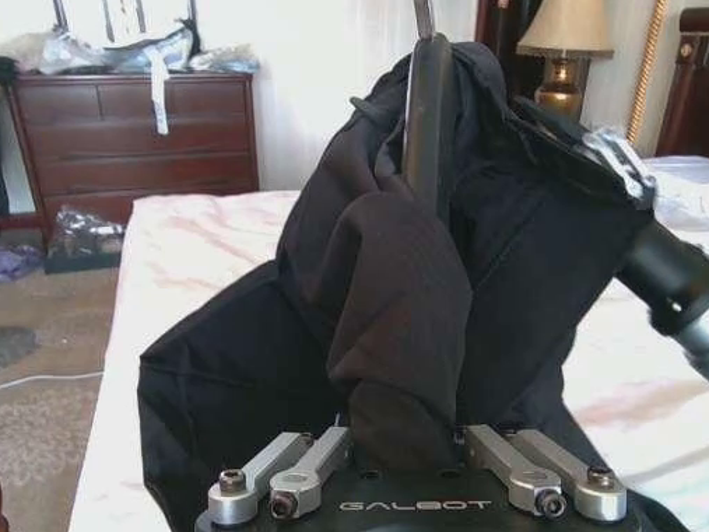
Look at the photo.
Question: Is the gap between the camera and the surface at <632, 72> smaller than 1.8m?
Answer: No.

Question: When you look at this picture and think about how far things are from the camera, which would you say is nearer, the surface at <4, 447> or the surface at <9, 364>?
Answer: surface at <4, 447>

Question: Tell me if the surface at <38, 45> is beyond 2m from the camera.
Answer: Yes.

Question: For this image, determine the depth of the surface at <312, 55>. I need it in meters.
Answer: 3.56

